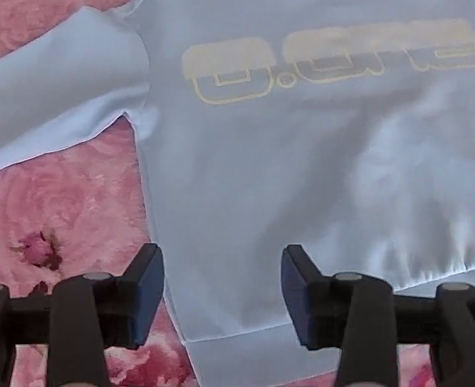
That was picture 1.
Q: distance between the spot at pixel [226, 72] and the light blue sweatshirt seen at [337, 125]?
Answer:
13.8 centimeters
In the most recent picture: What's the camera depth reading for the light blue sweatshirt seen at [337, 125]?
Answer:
49.6 centimeters
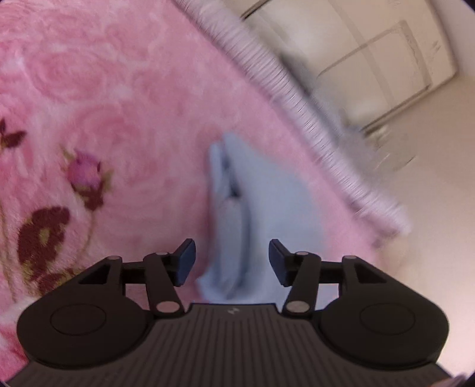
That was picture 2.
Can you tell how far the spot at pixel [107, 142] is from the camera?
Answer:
16.7 centimeters
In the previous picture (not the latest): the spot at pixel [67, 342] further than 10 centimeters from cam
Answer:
No
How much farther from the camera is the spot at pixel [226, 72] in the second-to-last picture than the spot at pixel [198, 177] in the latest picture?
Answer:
28.8 centimeters
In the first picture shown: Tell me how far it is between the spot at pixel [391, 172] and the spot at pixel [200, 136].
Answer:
19.4 centimeters
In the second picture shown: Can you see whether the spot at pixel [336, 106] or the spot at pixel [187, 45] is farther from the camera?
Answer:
The spot at pixel [336, 106]
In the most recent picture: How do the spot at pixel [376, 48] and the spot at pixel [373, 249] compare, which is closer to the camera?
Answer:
The spot at pixel [373, 249]
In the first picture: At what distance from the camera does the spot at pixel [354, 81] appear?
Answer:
52.8 centimeters
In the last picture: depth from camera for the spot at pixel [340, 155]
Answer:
83.4 centimeters
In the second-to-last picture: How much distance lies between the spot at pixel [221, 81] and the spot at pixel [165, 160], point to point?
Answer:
11.4 centimeters
